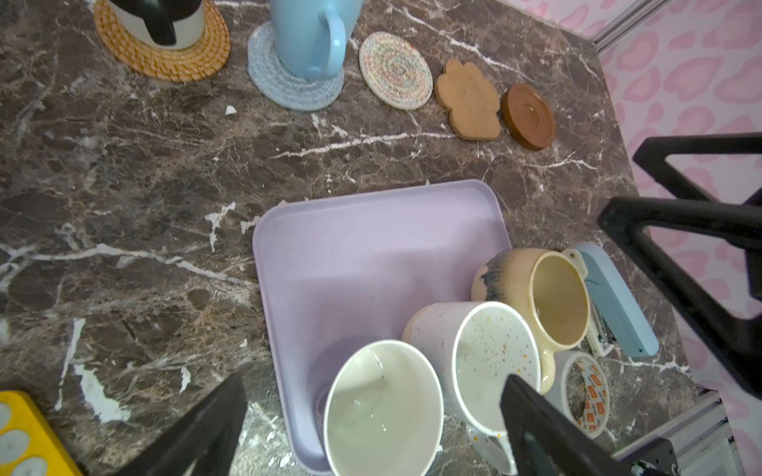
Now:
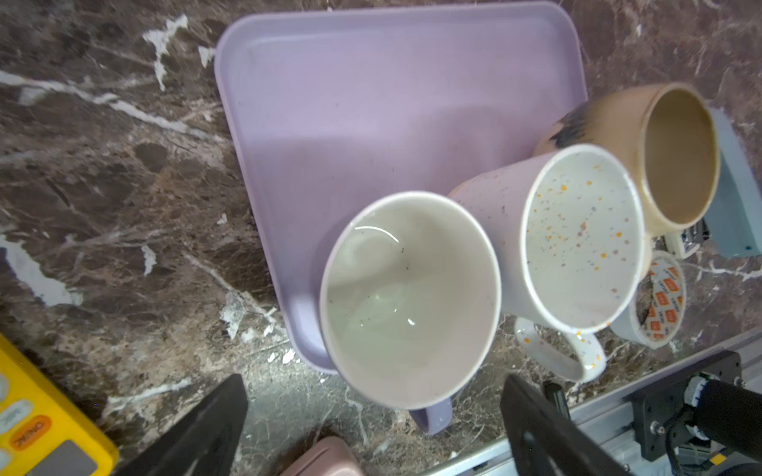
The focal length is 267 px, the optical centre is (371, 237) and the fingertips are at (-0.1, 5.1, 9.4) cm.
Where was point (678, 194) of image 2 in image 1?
[563, 323]
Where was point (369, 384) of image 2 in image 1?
out of view
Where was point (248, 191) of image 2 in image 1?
[266, 320]
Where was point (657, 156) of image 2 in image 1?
[544, 297]
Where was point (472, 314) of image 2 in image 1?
[425, 422]
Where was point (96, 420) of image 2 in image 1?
out of view
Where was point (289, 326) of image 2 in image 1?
[289, 431]
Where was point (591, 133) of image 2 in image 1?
[503, 279]
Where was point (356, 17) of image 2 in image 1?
[349, 198]
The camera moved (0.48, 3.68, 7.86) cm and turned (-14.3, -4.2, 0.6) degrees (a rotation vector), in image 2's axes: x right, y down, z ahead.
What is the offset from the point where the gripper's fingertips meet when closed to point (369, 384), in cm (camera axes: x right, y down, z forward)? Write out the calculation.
Match in image 1: out of view, so can't triangulate
Depth ≈ 11.0 cm
Right of the camera ≈ -0.1 cm
Down from the camera ≈ 5.7 cm
From the fingertips = (right, down, depth) − fingertips = (-0.1, 5.7, 11.0) − (-0.1, 5.1, 9.4) = (0.0, 0.6, 1.6) cm
Is that point where the fingertips would close? maybe
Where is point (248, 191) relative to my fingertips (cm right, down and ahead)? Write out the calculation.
Match in image 1: (266, 320)
Lens distortion: small, but non-square pixels can throw off triangulation
Depth ≈ 16.3 cm
Right of the camera ≈ -7.5 cm
Down from the camera ≈ -2.6 cm
From the fingertips = (right, down, depth) − fingertips = (-7.5, -2.6, 16.3) − (-0.1, 5.1, 9.4) = (-7.4, -7.7, 6.9) cm
Is that point where the fingertips would close? no
